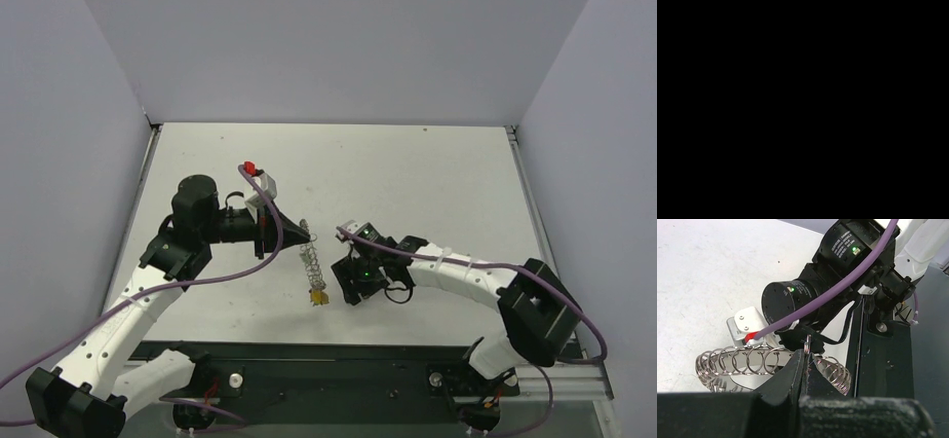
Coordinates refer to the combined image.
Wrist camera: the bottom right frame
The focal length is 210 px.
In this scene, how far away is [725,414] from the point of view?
1.25 inches

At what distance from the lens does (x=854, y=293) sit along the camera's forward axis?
0.258 metres

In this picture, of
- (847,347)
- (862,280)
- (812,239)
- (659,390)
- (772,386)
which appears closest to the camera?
(772,386)

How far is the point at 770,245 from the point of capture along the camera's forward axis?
2.113 ft

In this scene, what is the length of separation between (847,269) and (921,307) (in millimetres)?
497

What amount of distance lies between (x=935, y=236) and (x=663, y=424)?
1.636 ft

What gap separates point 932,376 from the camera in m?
0.502

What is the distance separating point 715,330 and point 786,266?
27.0 centimetres

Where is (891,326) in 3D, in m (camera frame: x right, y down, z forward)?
(0.238, -0.006, 0.554)

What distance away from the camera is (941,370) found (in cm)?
51.6

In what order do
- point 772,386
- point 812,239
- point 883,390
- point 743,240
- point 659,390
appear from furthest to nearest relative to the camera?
point 812,239 → point 743,240 → point 883,390 → point 659,390 → point 772,386

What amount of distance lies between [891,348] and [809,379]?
48.6 centimetres

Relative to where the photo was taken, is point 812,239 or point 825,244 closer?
point 825,244

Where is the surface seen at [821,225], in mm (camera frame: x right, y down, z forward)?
(69, -368, 756)

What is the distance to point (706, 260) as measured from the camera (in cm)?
56.9

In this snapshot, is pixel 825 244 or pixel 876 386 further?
pixel 876 386

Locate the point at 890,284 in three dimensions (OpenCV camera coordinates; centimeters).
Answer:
(20.6, -10.4, 48.6)

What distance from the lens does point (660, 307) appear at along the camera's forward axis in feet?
1.556

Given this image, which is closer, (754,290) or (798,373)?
(798,373)

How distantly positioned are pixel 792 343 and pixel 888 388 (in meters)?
0.287

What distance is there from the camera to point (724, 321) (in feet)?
1.588

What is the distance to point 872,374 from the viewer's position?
0.478 metres

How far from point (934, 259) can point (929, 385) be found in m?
0.495
